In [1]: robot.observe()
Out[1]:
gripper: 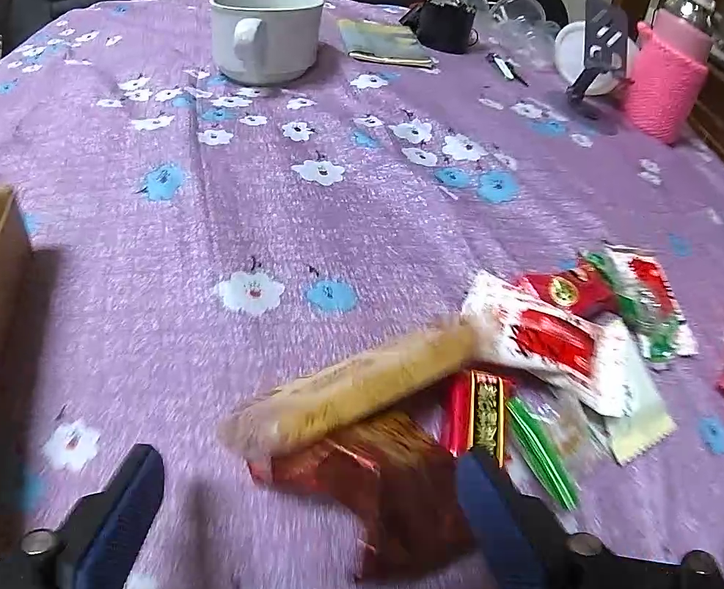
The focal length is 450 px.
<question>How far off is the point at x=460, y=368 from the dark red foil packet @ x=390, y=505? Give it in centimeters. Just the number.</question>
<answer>6.0</answer>
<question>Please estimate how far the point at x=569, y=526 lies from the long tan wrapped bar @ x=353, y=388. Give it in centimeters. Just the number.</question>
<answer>9.8</answer>
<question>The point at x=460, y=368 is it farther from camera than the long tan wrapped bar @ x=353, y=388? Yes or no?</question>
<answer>Yes.</answer>
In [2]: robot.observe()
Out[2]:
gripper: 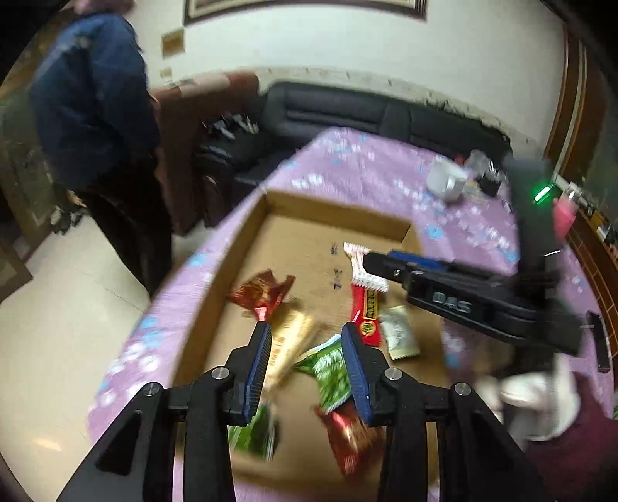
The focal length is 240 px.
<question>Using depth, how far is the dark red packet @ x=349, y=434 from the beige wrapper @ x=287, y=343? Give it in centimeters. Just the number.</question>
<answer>8.9</answer>
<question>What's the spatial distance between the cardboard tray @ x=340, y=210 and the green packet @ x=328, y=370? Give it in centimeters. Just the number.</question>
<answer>20.6</answer>
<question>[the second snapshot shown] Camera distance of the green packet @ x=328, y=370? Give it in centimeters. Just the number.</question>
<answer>16.3</answer>
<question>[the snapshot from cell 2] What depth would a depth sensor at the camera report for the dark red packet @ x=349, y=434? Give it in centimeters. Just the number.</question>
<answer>12.8</answer>
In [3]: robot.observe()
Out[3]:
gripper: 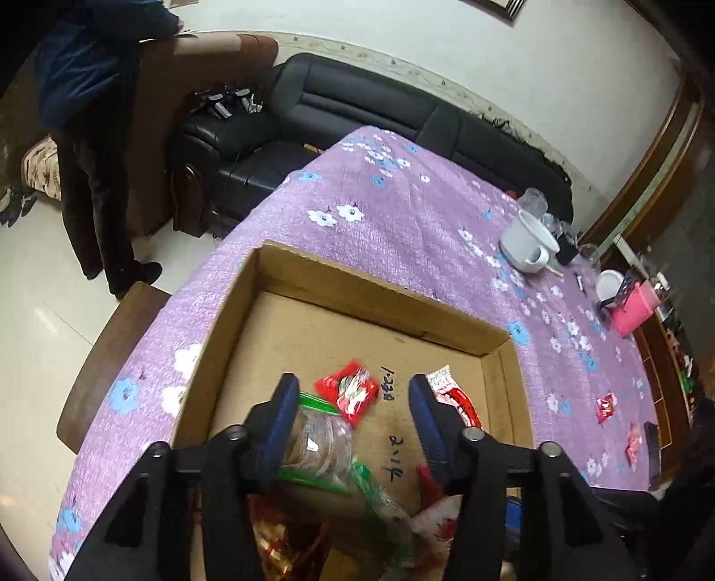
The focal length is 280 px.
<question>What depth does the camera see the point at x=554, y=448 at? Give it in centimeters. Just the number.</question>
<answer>6.0</answer>
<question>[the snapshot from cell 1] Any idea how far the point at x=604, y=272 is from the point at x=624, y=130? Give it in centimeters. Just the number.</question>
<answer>29.7</answer>
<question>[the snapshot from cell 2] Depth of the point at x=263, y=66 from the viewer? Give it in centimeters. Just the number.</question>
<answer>132.6</answer>
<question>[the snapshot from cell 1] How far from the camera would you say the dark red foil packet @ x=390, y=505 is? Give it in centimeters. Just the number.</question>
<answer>10.6</answer>
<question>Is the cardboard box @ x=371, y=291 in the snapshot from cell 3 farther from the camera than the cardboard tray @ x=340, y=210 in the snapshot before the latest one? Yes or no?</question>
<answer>No.</answer>
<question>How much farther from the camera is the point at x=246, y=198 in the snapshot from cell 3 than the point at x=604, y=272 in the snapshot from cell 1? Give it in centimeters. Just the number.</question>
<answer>71.5</answer>
